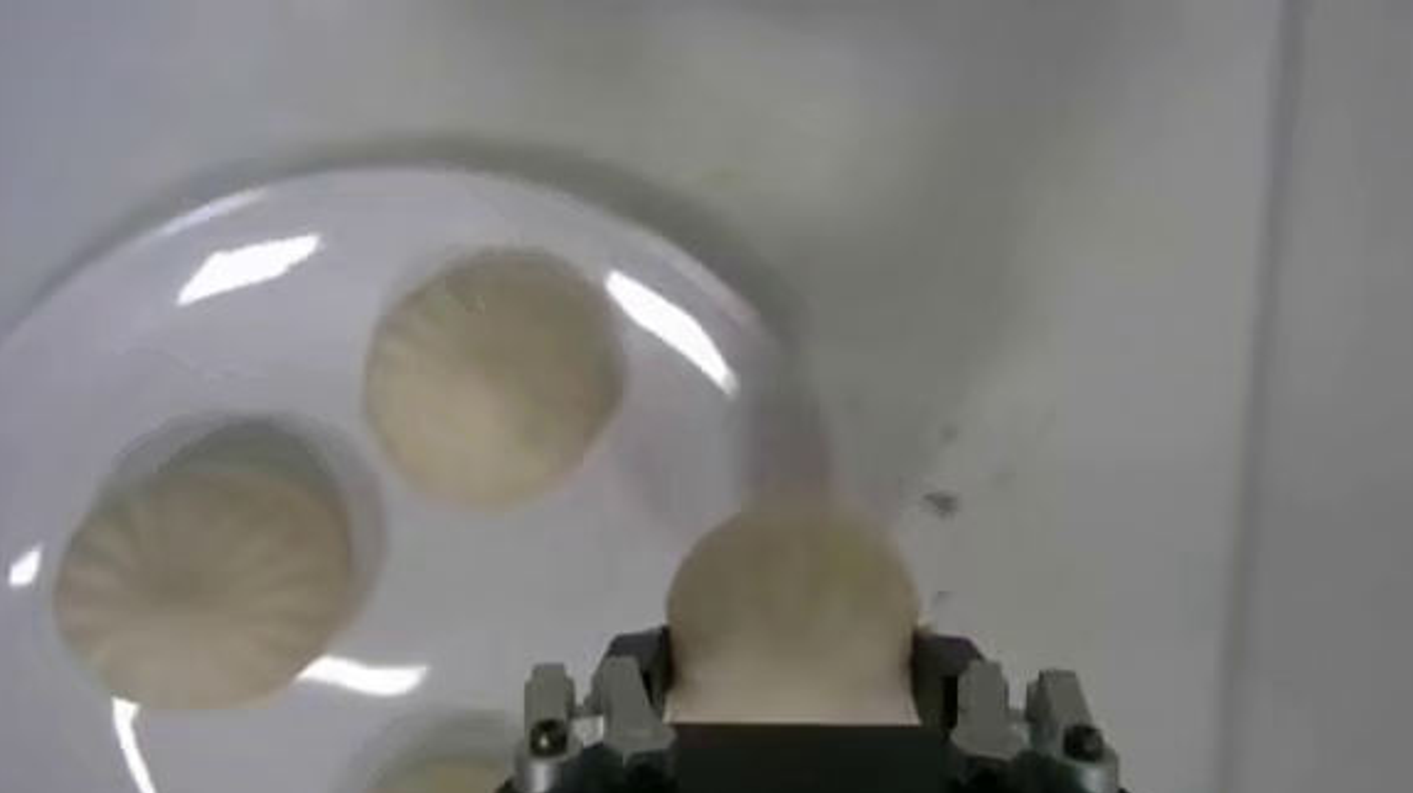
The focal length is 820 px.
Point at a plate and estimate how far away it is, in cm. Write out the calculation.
Location: (249, 272)
Edge pixels: (82, 271), (477, 746)
Apparent span = √((477 − 82)² + (746 − 271)²) = 618 px
Real span ≈ 19.7 cm
Distance = focal length × real span / apparent span = 820 × 19.7 / 618 = 26.1 cm
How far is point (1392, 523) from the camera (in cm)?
37.7
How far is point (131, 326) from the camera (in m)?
0.255
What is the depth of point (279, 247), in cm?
26.5
